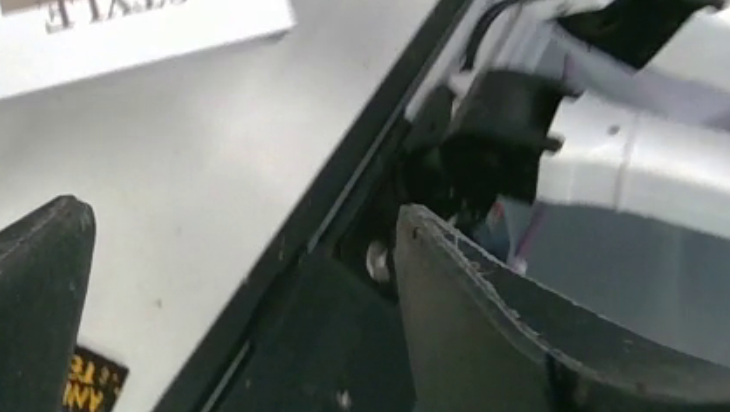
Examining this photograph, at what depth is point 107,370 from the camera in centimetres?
44.8

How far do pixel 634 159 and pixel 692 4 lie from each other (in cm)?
13.7

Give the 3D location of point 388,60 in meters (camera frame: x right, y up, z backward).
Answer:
(0.019, 0.126, -0.650)

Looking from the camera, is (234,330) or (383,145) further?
(383,145)

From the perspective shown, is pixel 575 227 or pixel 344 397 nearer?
pixel 344 397

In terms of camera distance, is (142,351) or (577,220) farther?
(577,220)

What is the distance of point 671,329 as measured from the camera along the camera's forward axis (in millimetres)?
771

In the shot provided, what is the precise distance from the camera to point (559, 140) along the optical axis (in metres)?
0.49

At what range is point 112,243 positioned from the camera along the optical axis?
0.48 meters

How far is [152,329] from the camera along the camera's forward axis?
0.48 m

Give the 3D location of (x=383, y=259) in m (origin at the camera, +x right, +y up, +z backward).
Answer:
(0.012, -0.040, -0.593)

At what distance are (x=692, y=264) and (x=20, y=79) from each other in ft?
2.31

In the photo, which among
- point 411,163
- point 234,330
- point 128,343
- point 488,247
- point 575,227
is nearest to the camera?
point 128,343

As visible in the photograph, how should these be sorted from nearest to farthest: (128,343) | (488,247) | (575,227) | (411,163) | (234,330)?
1. (128,343)
2. (234,330)
3. (411,163)
4. (488,247)
5. (575,227)

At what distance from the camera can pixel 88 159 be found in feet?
1.58

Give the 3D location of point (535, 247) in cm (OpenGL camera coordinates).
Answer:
(14.6, -3.4, -69.2)

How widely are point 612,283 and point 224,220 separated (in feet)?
1.28

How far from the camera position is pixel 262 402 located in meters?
0.52

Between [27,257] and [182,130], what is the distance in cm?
43.0

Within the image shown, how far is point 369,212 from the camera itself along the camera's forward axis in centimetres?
59.8

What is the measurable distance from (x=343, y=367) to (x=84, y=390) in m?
0.19

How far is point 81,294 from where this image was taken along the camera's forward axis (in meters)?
0.14

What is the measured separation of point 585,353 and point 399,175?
0.53 meters
